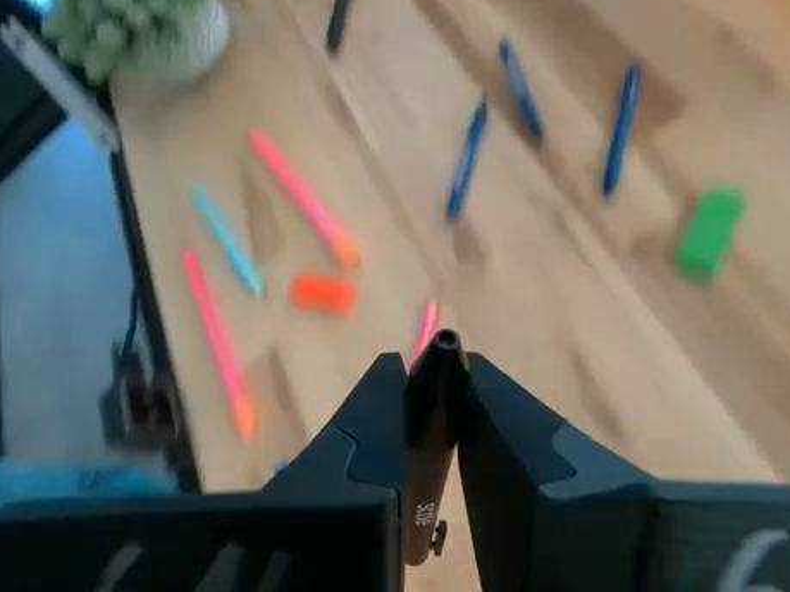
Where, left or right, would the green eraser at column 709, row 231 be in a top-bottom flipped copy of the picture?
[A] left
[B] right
B
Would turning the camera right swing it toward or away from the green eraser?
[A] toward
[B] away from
A
